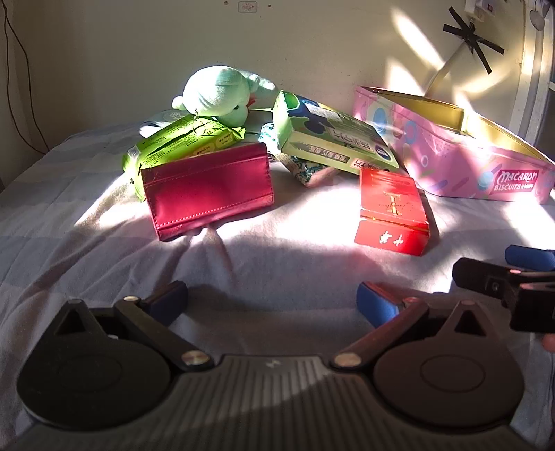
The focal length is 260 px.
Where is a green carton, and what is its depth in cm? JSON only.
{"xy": [313, 132], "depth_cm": 20.8}
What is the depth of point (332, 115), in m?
0.246
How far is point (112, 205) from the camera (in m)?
0.217
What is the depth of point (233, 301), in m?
0.144
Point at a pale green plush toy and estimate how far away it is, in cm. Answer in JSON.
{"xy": [222, 93], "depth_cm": 22.4}
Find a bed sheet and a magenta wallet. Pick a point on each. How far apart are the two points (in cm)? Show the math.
Bed sheet: pixel (274, 278), depth ≈ 15.9 cm
Magenta wallet: pixel (195, 191), depth ≈ 17.8 cm
Difference across the image ≈ 8.0 cm
Depth difference = 17.8 - 15.9 = 1.9 cm
Straight-line distance = sqrt(difference across the image^2 + depth difference^2) = sqrt(8.0^2 + 1.9^2) = 8.2 cm
